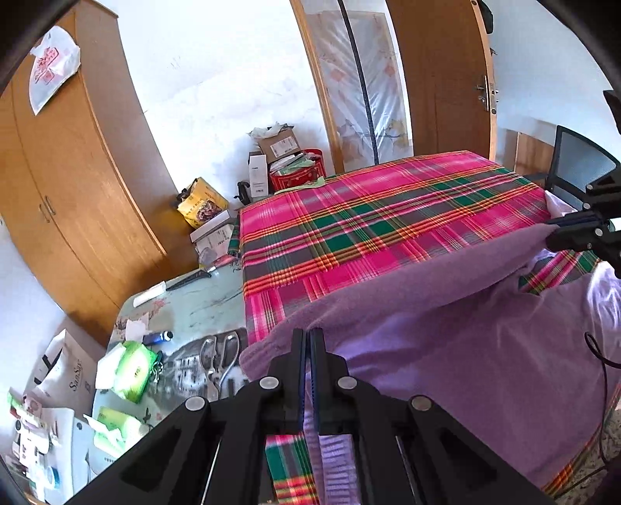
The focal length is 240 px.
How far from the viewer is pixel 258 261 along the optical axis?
15.37 inches

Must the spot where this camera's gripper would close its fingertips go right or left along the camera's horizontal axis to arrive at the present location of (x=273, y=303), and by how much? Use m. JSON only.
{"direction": "left", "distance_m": 0.047}

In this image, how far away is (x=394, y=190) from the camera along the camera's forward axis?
47.2cm

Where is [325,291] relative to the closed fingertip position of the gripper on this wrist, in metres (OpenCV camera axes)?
(0.023, -0.010, 0.182)

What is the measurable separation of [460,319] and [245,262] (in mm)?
330

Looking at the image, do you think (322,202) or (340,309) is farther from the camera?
(322,202)

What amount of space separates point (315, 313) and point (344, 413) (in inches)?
2.58

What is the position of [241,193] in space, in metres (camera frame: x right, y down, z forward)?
(-0.388, -0.458, 1.292)

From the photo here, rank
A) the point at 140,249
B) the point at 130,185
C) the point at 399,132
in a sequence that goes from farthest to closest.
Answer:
1. the point at 399,132
2. the point at 140,249
3. the point at 130,185

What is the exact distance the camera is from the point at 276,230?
45.2cm

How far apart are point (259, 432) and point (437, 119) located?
1.78m

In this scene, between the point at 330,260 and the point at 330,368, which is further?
the point at 330,260

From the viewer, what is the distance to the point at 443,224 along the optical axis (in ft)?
1.16

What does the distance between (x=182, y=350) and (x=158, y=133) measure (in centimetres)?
121.1

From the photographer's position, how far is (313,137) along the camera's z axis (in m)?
1.25

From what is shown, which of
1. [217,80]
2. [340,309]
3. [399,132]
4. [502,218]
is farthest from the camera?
[399,132]

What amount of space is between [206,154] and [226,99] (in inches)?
13.33

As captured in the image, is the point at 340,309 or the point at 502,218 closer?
the point at 340,309

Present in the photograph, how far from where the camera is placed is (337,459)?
0.510ft

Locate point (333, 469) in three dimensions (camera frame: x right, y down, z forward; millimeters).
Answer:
(21, 166, 149)

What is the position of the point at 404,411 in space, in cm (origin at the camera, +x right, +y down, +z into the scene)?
(3.2, 4.6, 6.5)

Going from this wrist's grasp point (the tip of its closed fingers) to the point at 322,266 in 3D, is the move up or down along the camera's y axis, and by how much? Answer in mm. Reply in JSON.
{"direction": "up", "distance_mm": 44}

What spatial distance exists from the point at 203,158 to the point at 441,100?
1488 millimetres

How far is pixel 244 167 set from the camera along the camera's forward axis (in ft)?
4.11

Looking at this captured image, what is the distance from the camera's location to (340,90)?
1.31 meters

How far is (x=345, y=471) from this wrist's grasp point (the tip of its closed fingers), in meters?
0.14

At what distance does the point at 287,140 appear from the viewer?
110.9 cm
